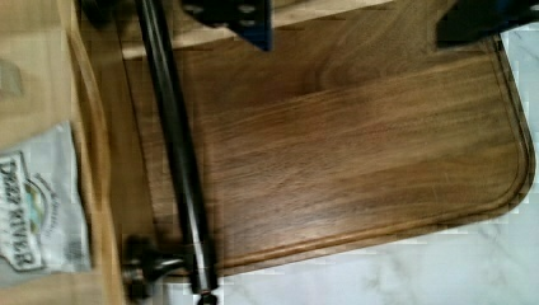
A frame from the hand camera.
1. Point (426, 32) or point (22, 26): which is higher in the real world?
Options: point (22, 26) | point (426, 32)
point (22, 26)
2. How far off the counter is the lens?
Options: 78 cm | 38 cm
38 cm
